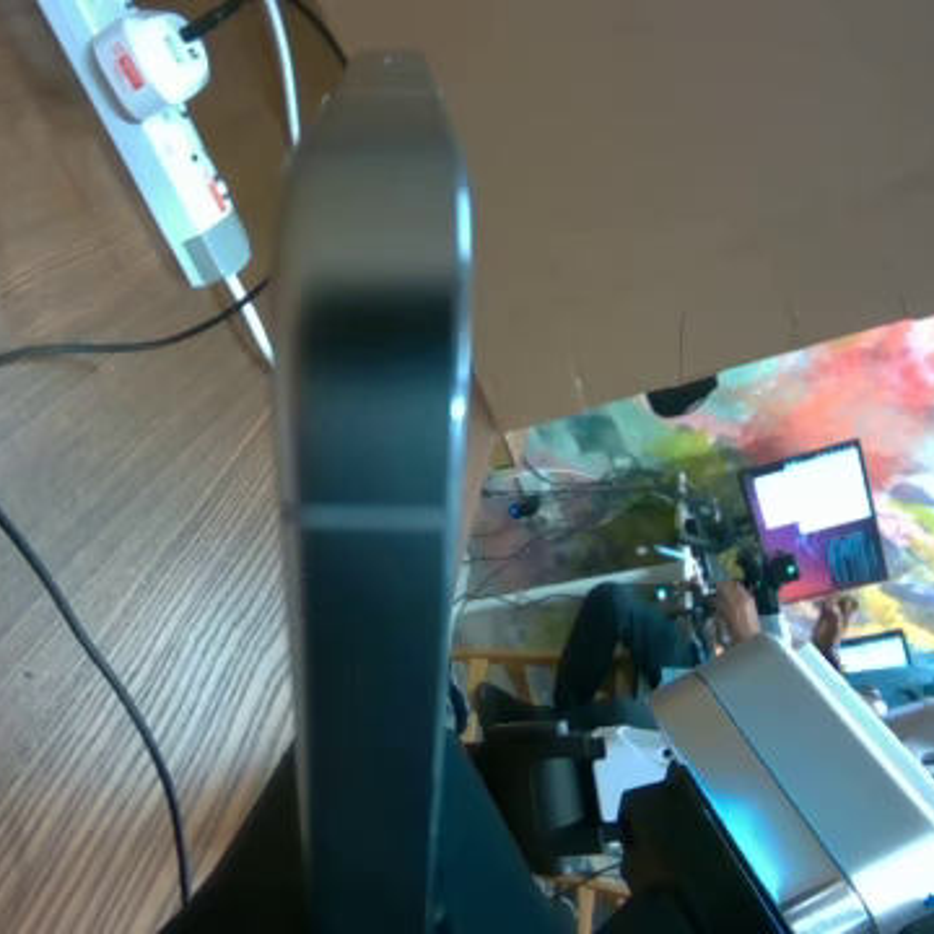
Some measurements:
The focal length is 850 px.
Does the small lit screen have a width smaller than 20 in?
yes
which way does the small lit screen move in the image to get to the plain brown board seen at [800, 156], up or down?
up
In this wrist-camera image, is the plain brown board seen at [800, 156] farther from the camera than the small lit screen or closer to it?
closer
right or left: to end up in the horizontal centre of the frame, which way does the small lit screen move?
left
